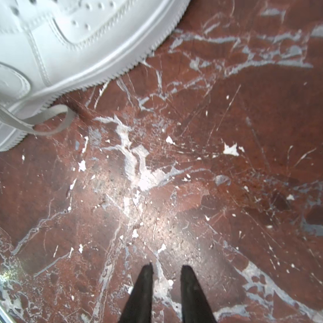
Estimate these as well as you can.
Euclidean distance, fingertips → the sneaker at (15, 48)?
15.3 centimeters

